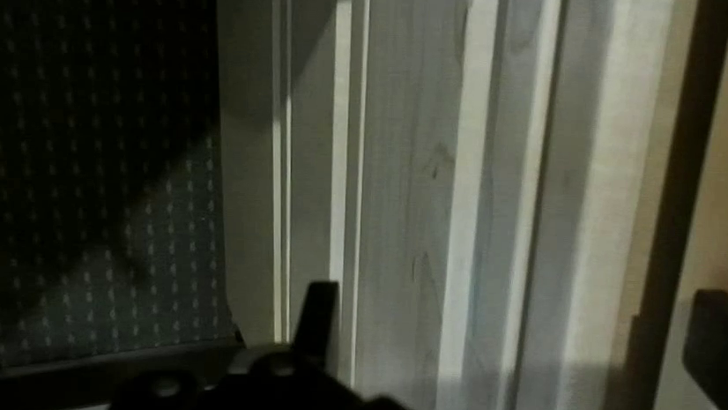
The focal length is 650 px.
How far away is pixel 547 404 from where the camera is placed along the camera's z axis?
7.63 inches

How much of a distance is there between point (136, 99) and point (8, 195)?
0.617ft

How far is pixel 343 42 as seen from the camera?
14.50 inches

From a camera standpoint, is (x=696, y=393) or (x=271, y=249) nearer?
(x=696, y=393)

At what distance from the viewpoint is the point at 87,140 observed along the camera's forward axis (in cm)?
81.7

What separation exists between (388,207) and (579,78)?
154 millimetres

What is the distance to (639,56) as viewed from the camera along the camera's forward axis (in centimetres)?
16.3

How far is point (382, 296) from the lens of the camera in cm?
33.2

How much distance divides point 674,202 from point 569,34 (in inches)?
2.17

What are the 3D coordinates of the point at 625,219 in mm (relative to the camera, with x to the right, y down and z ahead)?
(72, 4, 175)

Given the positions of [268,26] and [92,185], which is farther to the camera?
[92,185]

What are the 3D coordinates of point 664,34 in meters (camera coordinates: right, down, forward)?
(0.077, -0.043, 0.163)

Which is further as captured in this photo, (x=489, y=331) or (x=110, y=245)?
(x=110, y=245)

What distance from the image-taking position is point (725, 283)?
0.153 m

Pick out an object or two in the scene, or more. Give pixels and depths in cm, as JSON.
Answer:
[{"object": "top drawer", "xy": [595, 133], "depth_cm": 16.8}]

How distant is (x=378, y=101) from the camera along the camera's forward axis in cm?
31.9

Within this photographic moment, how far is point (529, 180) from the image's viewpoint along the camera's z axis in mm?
196

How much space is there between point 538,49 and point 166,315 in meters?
0.814
